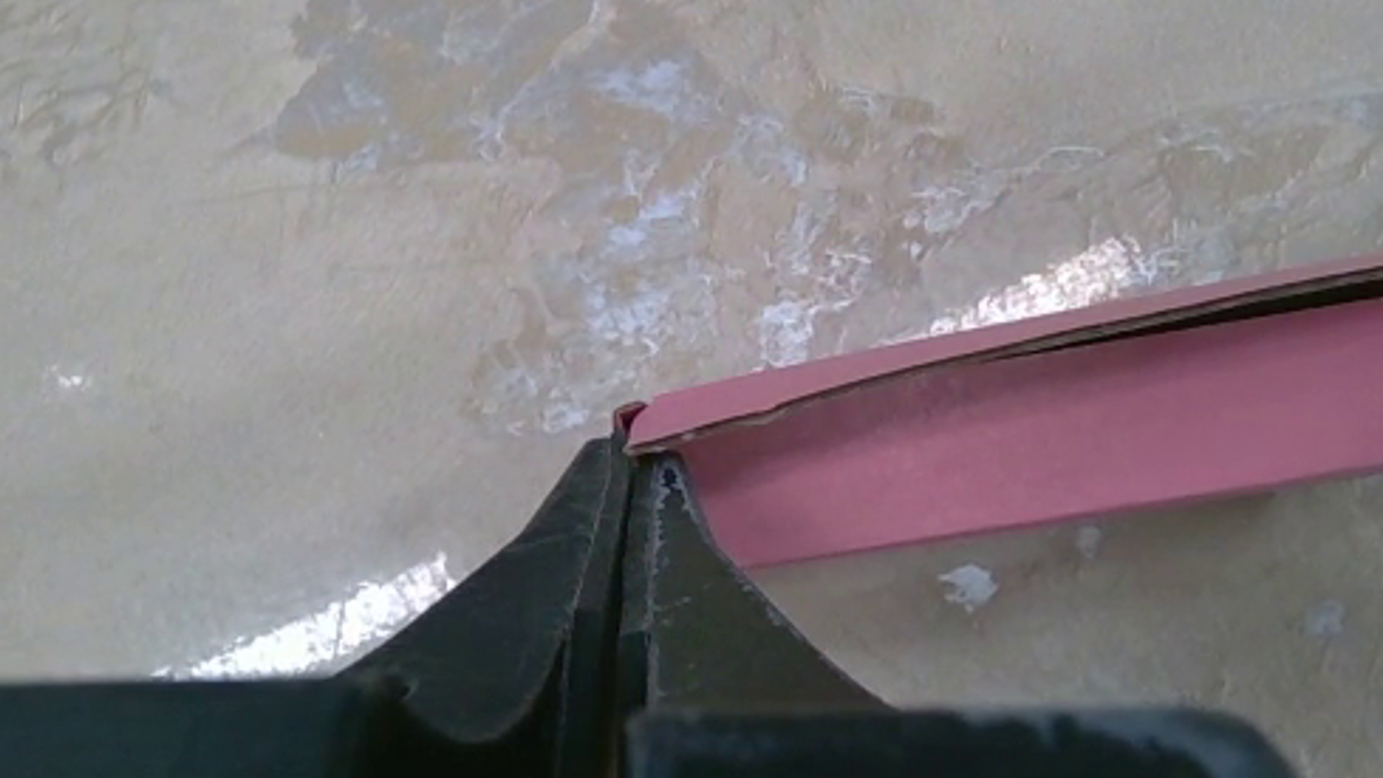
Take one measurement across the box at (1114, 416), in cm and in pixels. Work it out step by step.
True size ≈ 2.7 cm
Endpoints: (1097, 308), (1130, 509)
Apparent size = √((1130 - 1097)² + (509 - 308)²) = 204 px
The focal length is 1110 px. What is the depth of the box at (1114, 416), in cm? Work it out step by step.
Distance = focal length · true size / apparent size = 1110 · 2.7 / 204 = 14.7 cm
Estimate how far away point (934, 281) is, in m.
0.244
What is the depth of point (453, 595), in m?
0.095
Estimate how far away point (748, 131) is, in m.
0.256
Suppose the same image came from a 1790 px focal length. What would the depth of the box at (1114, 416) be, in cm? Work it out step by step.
Distance = focal length · true size / apparent size = 1790 · 2.7 / 204 = 23.7 cm
